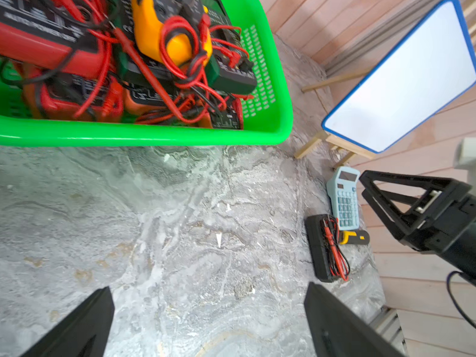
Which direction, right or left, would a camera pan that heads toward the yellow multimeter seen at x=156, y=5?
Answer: left
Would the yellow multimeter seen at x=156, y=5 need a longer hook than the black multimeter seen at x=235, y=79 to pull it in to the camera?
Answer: no
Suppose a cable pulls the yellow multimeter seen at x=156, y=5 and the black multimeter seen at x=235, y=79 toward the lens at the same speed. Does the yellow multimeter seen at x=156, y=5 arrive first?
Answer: yes
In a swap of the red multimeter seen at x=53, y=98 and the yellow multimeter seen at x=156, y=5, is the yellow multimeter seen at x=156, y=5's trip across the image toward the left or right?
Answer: left
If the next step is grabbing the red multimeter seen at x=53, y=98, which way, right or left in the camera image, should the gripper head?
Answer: left
